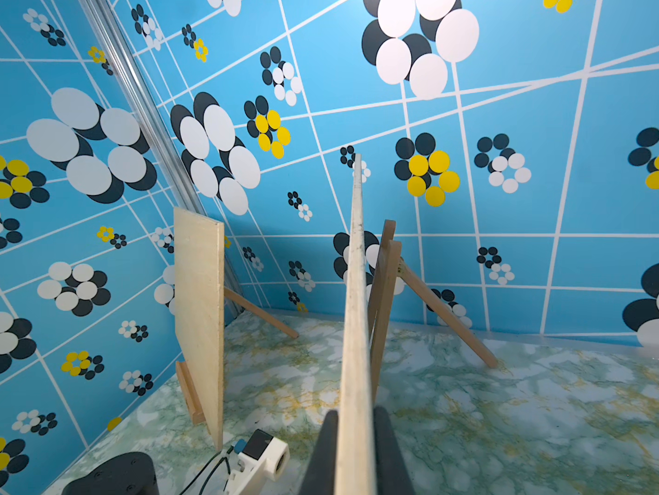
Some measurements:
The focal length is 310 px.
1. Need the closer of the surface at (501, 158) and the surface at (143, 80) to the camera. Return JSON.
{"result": "surface at (501, 158)"}
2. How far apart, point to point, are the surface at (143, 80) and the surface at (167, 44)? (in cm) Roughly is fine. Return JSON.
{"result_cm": 12}
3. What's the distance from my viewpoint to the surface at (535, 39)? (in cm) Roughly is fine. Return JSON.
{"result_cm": 36}
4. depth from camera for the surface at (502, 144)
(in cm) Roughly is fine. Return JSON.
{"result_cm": 42}
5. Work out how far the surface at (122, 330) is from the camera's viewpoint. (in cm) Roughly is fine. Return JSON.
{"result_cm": 72}
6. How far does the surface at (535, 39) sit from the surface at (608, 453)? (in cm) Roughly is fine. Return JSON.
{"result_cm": 45}
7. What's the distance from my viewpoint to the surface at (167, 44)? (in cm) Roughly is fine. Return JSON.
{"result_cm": 66}
